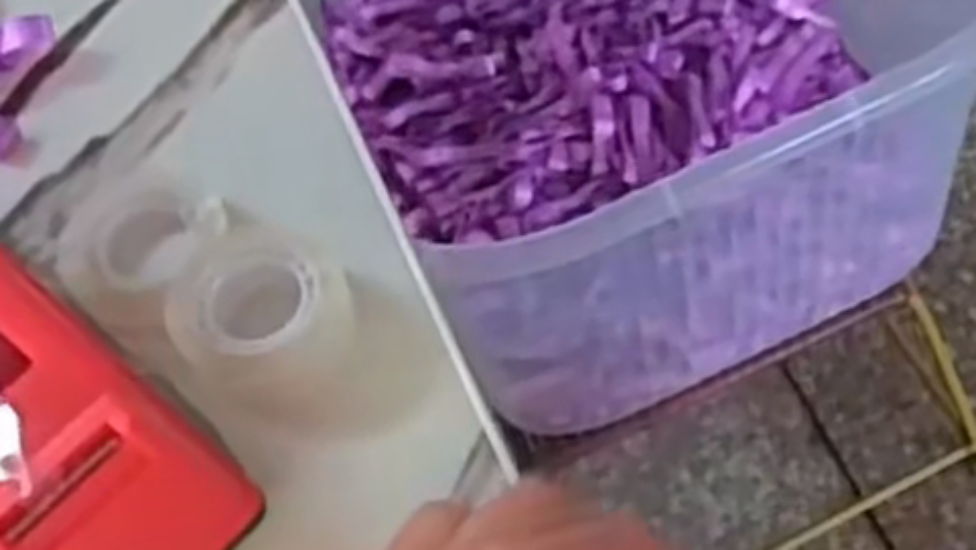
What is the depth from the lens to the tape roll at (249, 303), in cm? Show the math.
Edge pixels: (164, 312), (355, 312)
Real size across the view ≈ 5.3 cm
Size in pixels = 355 - 164 = 191 px
Focal length ≈ 1420 px
Depth = focal length * real size / size in pixels = 1420 * 5.3 / 191 = 39.4 cm
